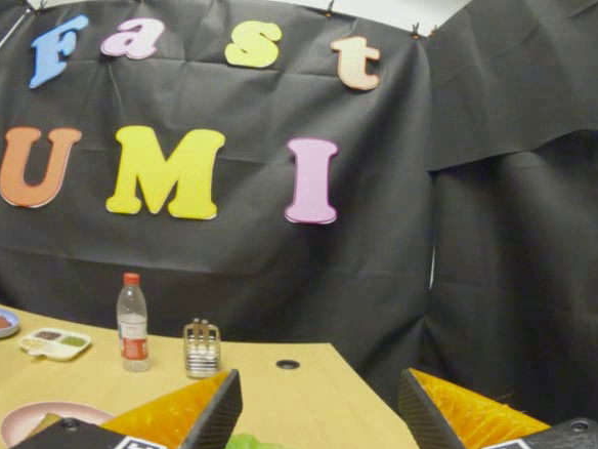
When pixel (111, 27) and the wooden table located at (336, 426) are compared by camera distance, the farther is pixel (111, 27).
The estimated depth of pixel (132, 78) from the camera is 91.8 cm.
From the lens, pixel (253, 158) is about 102.6 cm away.
Looking at pixel (126, 237) and pixel (386, 65), the one further back is pixel (386, 65).
